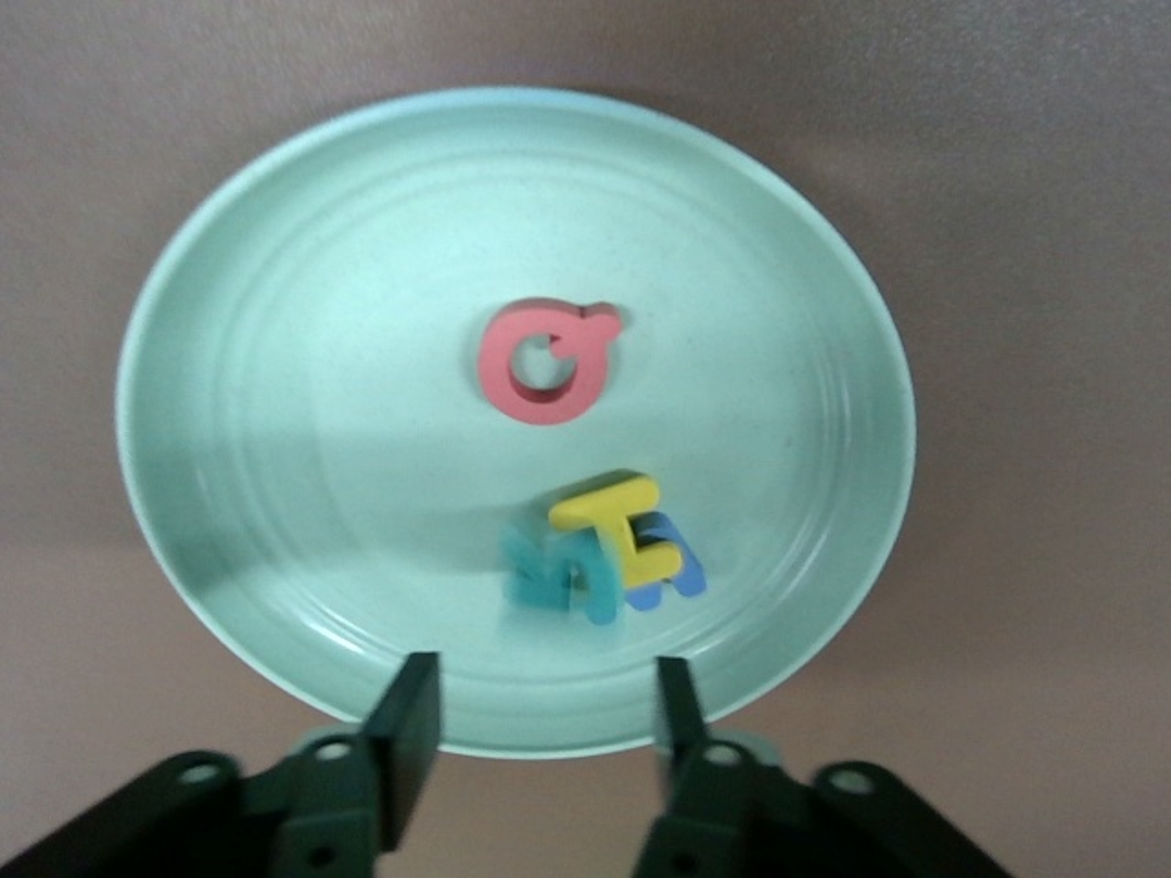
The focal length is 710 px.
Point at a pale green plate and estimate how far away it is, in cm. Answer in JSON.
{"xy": [326, 480], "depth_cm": 20.4}
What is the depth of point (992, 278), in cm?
18.3
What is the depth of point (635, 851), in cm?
31.3
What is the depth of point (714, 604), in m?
0.227
